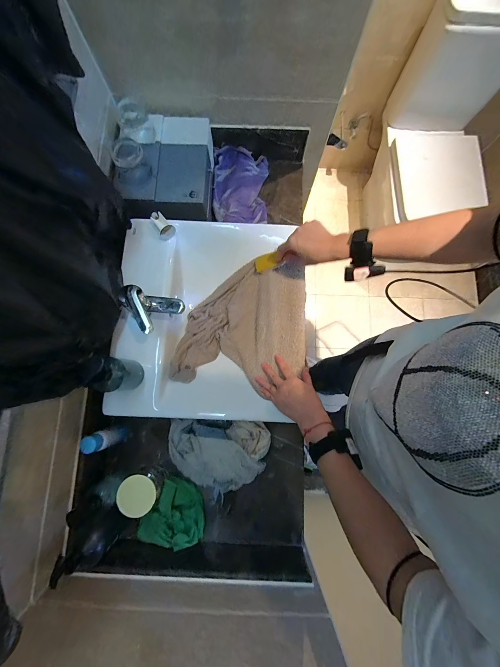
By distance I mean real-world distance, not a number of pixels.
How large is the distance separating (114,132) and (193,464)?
0.833 m

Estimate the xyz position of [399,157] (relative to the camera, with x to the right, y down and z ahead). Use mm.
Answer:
(665, -781, 1155)

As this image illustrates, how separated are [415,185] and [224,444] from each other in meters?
1.401

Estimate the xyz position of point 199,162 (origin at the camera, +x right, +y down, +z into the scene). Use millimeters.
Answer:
(-130, -446, 678)

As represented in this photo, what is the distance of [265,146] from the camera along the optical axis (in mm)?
776

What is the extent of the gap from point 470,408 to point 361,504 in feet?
0.774

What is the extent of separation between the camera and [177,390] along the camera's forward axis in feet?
1.982

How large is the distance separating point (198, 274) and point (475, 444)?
0.665m

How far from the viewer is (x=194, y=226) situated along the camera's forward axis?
0.649 meters

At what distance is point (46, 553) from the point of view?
53.0 cm

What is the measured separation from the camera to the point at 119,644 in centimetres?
41.7

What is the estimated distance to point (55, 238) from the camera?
1.324 ft

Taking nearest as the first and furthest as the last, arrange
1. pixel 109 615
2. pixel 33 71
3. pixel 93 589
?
pixel 33 71
pixel 109 615
pixel 93 589

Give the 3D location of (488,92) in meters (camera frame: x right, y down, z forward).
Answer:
(1.000, -1.006, 1.088)

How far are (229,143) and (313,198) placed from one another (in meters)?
1.030

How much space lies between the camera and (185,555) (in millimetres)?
600

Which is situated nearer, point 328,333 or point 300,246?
point 300,246

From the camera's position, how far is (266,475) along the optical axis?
2.268 feet

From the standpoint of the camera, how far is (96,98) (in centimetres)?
61.2

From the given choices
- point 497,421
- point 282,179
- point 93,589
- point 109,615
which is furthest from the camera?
point 282,179

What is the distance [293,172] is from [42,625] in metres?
1.195

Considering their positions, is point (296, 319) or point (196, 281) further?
point (196, 281)
